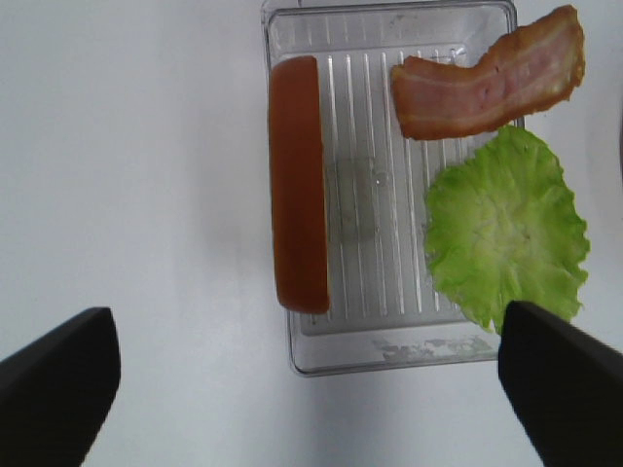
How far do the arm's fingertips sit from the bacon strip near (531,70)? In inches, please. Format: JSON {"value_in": 7.5}
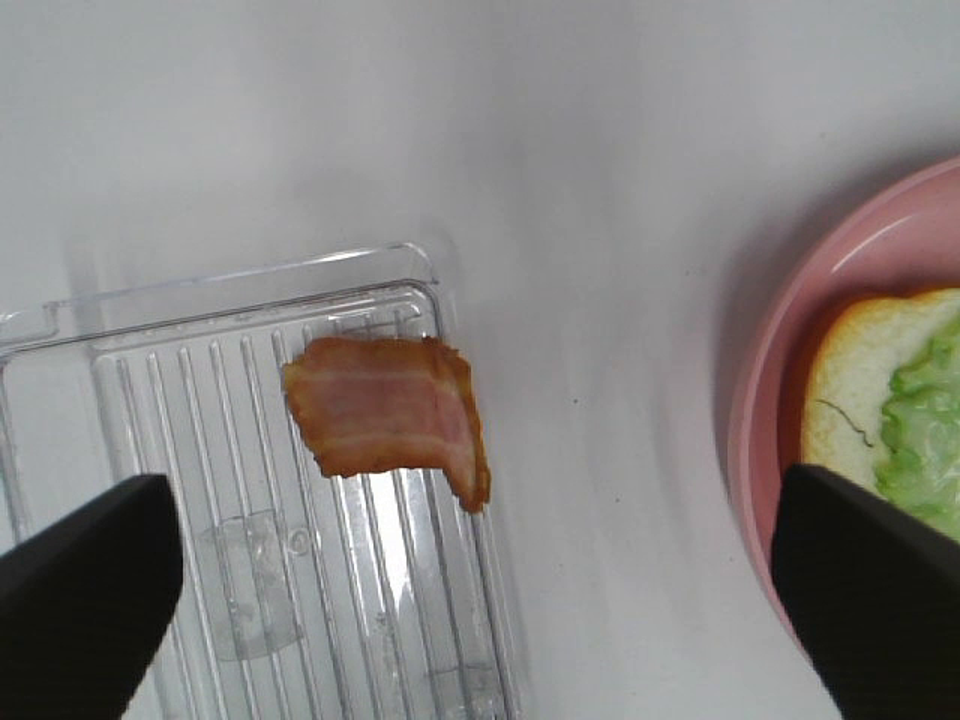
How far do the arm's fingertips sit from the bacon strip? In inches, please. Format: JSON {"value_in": 5.7}
